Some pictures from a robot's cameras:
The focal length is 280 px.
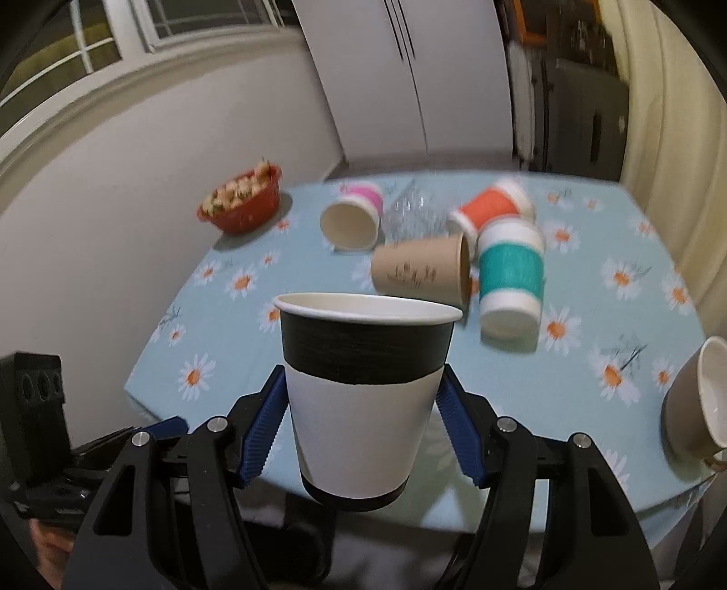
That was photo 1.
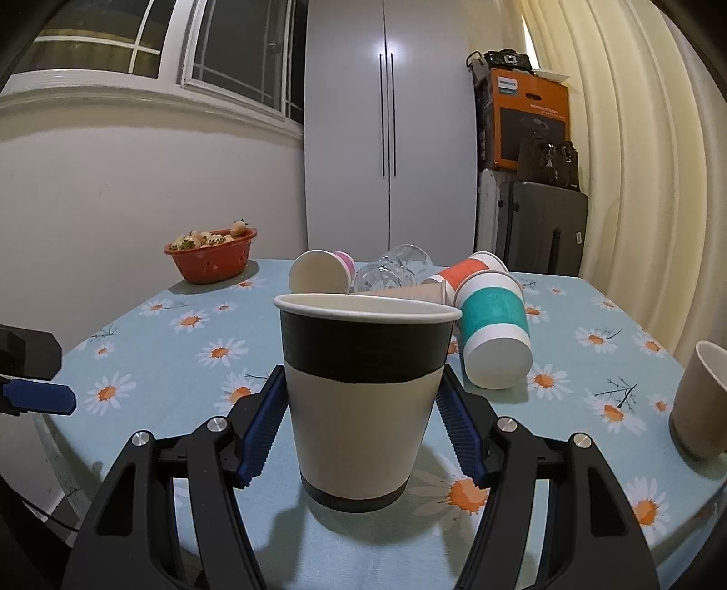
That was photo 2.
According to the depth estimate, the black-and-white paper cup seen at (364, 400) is 8.5 cm from the camera.
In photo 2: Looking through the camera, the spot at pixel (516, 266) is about 105.2 cm away.
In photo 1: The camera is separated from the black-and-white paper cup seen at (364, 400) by 8.5 cm.
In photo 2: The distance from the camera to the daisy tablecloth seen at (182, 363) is 23.0 cm.
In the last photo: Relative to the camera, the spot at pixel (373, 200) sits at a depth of 154.0 cm.
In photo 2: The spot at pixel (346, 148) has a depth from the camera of 144.2 cm.
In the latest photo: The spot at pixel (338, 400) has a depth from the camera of 8.7 cm.
